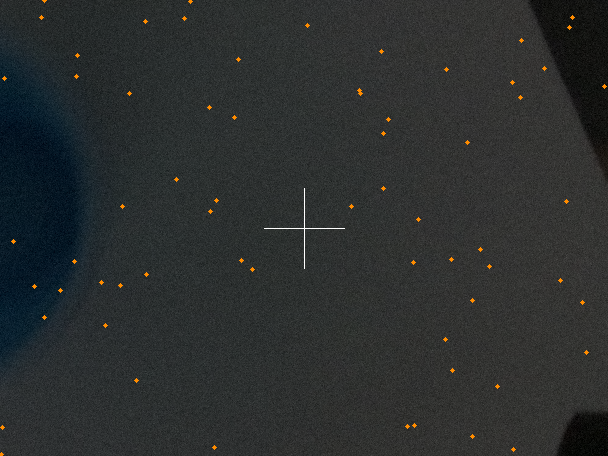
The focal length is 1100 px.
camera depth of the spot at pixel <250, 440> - 10.5 in.
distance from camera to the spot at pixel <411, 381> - 10.6 in.
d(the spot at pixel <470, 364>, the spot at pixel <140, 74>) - 4.1 in.
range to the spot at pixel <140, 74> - 10.3 in.
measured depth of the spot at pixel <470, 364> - 10.7 in.
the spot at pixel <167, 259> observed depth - 10.4 in.
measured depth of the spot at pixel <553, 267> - 10.7 in.
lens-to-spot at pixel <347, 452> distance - 10.6 in.
